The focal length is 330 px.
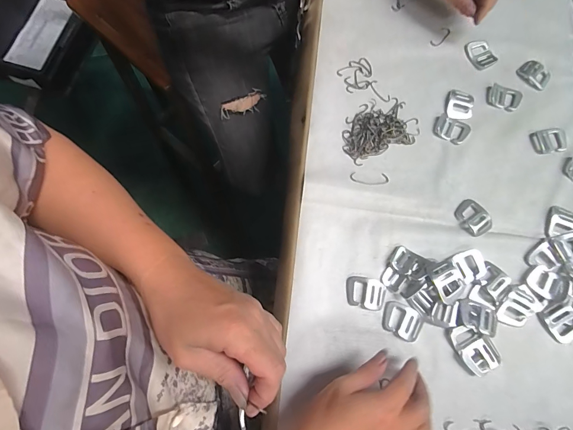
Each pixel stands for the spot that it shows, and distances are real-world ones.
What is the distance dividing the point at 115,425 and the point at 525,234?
464 mm

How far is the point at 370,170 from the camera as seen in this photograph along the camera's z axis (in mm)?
425

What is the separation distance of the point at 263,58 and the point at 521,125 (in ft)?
1.41

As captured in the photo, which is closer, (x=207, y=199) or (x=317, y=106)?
(x=317, y=106)

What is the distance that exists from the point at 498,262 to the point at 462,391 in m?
0.15

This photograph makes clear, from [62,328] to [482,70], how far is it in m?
0.56

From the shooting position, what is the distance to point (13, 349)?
0.517 feet

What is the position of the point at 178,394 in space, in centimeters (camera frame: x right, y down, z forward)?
(-8.8, 14.7, 26.9)

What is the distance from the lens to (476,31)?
481 millimetres

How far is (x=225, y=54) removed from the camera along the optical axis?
56.6 centimetres

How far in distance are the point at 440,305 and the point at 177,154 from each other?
1042mm

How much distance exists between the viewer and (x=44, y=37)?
1003 millimetres

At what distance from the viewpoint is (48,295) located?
0.573ft

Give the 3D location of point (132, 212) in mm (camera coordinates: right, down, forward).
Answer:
(-132, -2, 282)

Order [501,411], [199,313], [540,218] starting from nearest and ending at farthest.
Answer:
[199,313] → [501,411] → [540,218]

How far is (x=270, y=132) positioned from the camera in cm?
62.1

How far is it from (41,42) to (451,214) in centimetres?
123.4

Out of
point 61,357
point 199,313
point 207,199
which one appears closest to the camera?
point 61,357

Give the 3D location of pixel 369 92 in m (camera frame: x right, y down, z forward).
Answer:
(0.115, -0.170, 0.455)

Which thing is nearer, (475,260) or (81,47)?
(475,260)

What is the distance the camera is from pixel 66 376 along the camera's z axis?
0.17m

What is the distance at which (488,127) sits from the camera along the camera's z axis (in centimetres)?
44.9
